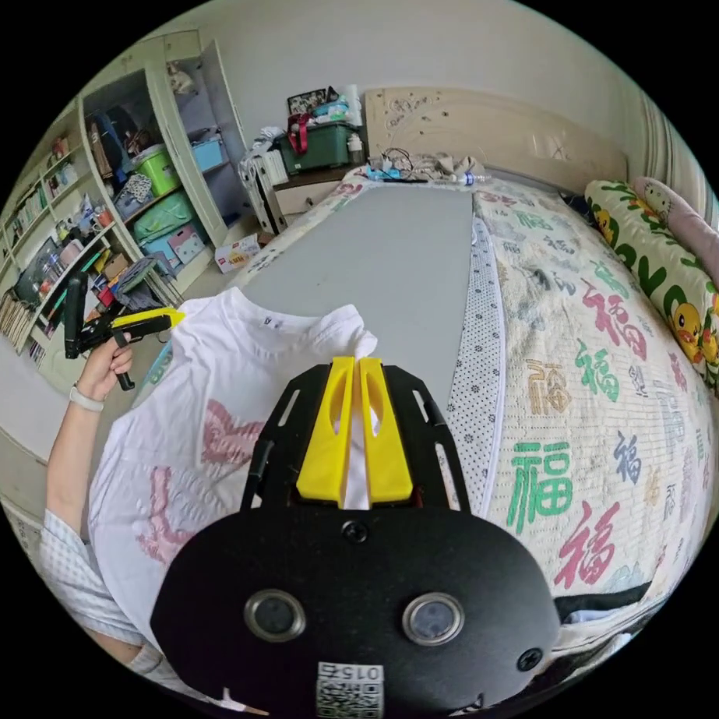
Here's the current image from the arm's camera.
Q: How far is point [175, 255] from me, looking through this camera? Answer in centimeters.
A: 178.9 cm
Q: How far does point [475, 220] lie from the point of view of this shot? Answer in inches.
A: 26.4 in
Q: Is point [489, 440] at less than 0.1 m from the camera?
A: No
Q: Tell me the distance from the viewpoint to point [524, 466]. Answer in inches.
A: 9.4 in
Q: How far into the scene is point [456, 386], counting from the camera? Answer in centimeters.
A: 31.8 cm
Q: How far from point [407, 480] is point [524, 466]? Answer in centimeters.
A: 30.6 cm
